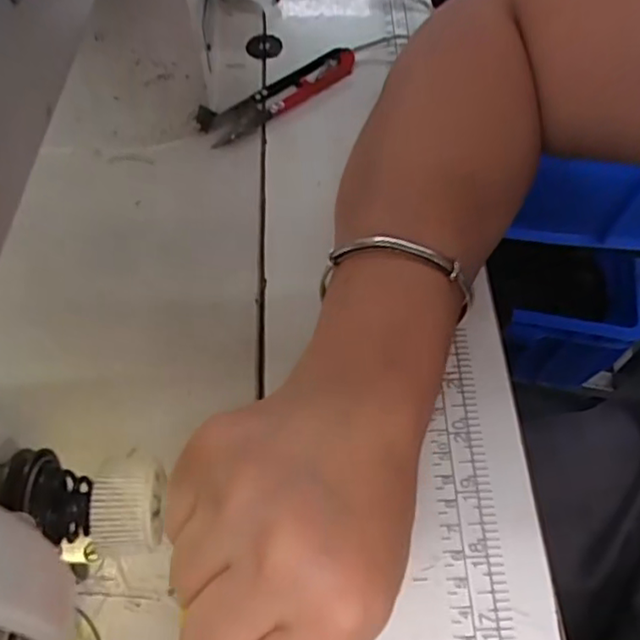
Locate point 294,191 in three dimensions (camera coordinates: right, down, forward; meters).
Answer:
(-0.014, -0.070, 0.347)

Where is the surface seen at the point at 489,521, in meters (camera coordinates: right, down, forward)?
(0.069, 0.081, 0.256)

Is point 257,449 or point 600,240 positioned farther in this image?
point 600,240

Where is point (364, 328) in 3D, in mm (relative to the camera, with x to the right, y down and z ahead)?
(16, 3, 233)

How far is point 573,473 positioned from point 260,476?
0.323 meters

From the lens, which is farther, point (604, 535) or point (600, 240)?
point (600, 240)

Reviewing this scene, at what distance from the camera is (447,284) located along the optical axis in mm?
250

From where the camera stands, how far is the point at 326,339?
239 millimetres

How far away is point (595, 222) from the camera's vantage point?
2.001 feet

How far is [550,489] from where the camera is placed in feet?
1.392

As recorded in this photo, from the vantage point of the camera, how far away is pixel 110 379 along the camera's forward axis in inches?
11.09

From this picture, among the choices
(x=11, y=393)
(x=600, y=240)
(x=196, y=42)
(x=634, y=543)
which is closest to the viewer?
(x=11, y=393)

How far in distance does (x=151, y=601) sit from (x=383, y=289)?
0.146 m

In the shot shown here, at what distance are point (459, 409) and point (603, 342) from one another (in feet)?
1.916

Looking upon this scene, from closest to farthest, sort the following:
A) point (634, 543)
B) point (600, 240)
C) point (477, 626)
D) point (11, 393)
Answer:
point (477, 626)
point (11, 393)
point (634, 543)
point (600, 240)

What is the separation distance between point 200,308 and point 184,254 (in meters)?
0.031

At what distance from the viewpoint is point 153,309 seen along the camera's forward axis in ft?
0.990

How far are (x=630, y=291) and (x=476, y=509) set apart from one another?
661mm

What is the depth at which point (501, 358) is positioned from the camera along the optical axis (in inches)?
11.46

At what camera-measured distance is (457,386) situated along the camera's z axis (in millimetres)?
284

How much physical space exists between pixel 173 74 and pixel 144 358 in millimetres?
144

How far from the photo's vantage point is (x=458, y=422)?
276mm

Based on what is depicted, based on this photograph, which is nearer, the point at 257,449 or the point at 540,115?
the point at 257,449
